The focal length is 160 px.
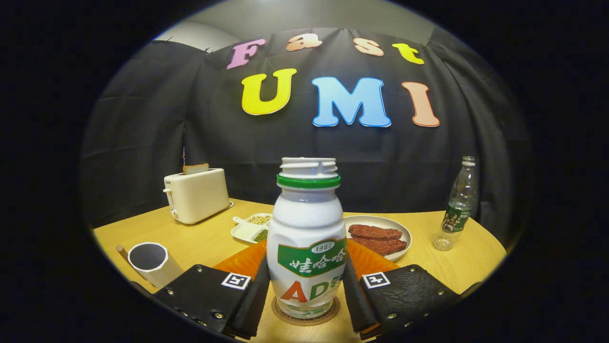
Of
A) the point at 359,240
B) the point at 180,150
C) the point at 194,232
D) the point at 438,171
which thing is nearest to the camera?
the point at 359,240

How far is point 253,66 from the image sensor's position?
59.3cm

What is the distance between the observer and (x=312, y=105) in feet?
1.913

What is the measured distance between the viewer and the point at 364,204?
613mm

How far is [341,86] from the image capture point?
54.2 cm

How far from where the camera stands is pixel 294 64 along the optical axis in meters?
0.557

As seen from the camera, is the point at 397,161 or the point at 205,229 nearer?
the point at 205,229

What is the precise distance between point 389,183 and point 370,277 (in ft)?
1.959

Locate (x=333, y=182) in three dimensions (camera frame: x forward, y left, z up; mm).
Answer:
(86, -15, -3)

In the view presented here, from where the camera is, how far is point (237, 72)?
0.613 meters

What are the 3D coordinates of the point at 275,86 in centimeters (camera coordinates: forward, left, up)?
(59.6, 14.5, 48.4)

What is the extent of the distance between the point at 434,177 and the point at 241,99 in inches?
39.53

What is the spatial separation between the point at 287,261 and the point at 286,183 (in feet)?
0.178

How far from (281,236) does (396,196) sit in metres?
0.634

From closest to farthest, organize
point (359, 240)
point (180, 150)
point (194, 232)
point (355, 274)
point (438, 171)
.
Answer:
point (355, 274) < point (359, 240) < point (194, 232) < point (438, 171) < point (180, 150)

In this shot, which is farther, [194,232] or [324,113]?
[324,113]

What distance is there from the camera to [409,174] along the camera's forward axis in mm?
553

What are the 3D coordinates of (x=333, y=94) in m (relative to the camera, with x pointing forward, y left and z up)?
(0.556, -0.111, 0.396)

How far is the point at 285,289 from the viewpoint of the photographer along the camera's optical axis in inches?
3.33

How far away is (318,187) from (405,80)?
0.804 meters

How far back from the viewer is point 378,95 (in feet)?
1.707

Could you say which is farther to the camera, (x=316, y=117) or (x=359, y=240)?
(x=316, y=117)

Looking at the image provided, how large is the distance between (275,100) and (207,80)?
1.987 ft
